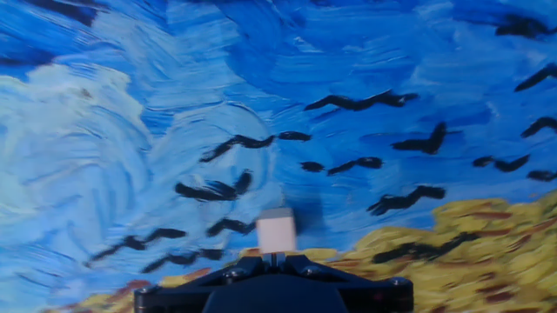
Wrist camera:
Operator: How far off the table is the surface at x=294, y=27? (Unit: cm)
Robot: 0 centimetres.
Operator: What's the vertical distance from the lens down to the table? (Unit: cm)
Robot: 34 centimetres.
